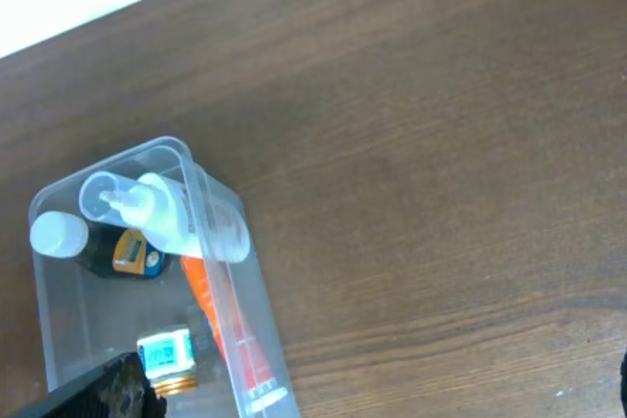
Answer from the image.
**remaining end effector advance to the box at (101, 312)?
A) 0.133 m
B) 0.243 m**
B)

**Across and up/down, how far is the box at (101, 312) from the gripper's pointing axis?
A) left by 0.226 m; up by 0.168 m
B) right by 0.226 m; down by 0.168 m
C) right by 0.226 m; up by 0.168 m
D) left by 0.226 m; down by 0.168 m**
D)

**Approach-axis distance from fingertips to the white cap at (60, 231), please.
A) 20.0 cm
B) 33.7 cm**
A)

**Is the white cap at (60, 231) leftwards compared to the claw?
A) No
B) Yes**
B)

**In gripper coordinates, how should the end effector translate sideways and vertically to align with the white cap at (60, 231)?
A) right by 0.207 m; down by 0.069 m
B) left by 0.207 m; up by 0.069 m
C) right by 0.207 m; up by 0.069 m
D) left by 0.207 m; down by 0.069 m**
D)

